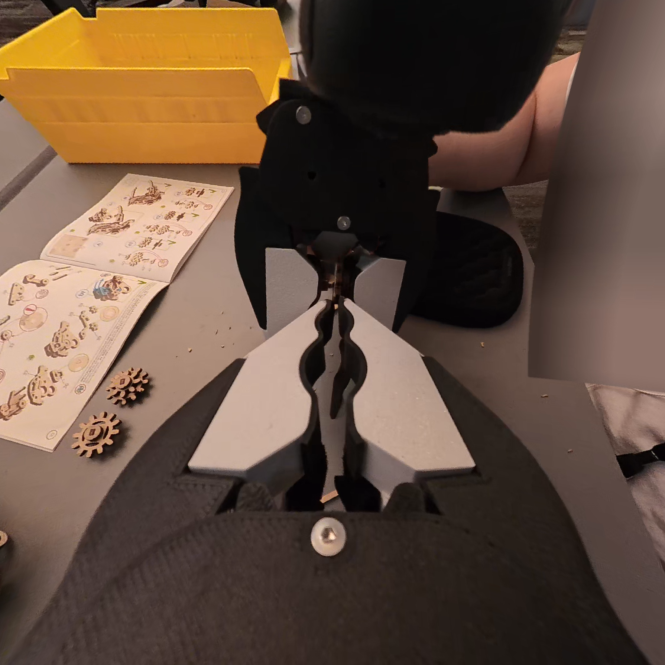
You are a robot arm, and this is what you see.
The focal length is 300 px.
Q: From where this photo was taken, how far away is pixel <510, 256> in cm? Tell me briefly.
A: Roughly 27.1cm.
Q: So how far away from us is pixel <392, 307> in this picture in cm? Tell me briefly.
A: Around 15.4cm.
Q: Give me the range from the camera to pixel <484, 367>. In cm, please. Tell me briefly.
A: Estimated at 23.5cm.
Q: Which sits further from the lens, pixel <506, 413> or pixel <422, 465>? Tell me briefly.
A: Pixel <506, 413>, I'd say.
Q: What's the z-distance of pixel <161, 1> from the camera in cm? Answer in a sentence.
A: That's 109.4cm.
